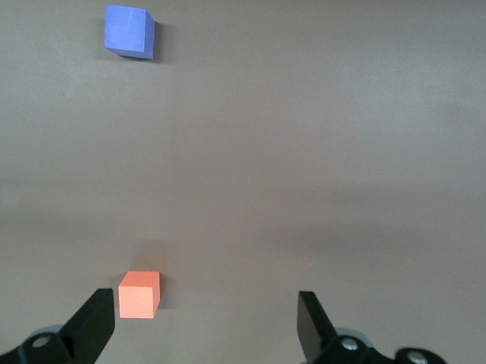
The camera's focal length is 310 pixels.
In the image, the sideways direction toward the blue block at pixel 128,26 for the gripper is left.
In image terms, the vertical direction the orange block at pixel 140,290 must move to reach the blue block at pixel 128,26 is up.
Horizontal side of the fingertips where the orange block at pixel 140,290 appears: left
